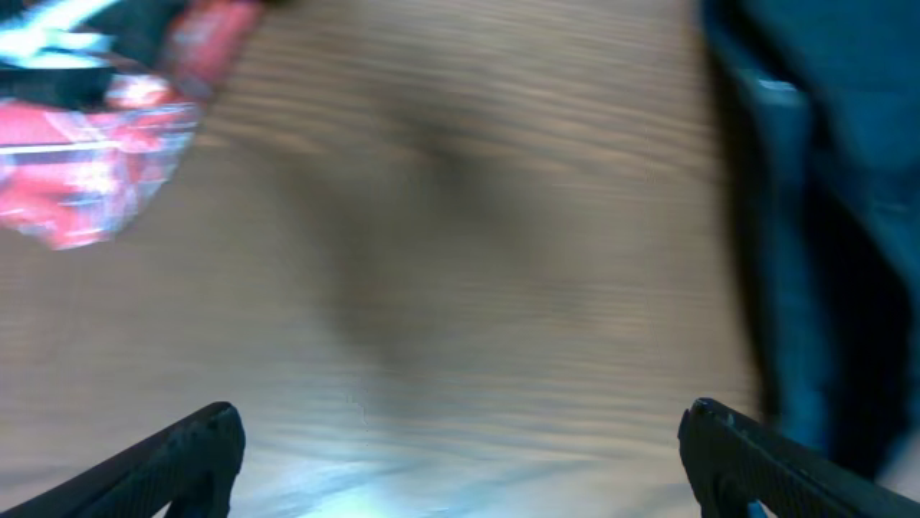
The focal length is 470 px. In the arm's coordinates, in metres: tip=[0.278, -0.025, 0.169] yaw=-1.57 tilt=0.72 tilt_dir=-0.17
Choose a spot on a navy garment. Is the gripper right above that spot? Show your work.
Navy garment: at (833, 171)
Spot straight below the gripper: (413, 396)
Error right in the picture ≈ 0.294 m
Error up in the picture ≈ 0.157 m
Picture right, in the arm's axes = (cos(yaw), sin(yaw)) = (cos(-1.57), sin(-1.57)) = (0.001, -1.000)
Picture up, in the arm's axes = (-sin(yaw), cos(yaw)) = (1.000, 0.001)
Move = error right × picture right + error up × picture up = 0.294 × (0.001, -1.000) + 0.157 × (1.000, 0.001) = (0.157, -0.294) m
Target = tip + move = (0.278, -0.025) + (0.157, -0.294) = (0.435, -0.319) m
Distance to move = √(0.157² + (-0.294)²) = 0.333 m
Lined up (within 0.02 m)? 0.333 ≥ 0.02, so no
